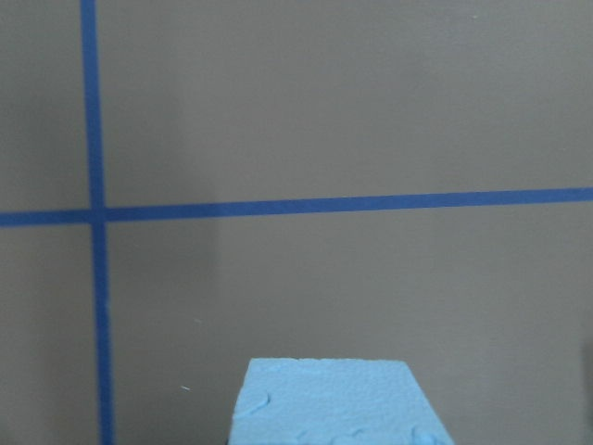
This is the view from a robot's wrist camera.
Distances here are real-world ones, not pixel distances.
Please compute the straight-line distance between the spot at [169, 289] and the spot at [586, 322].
I'd say 31.3 cm.
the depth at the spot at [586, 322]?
About 32.8 cm from the camera.
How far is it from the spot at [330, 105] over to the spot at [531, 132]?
Looks like 15.0 cm.
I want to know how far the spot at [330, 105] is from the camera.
Approximately 30.0 cm.
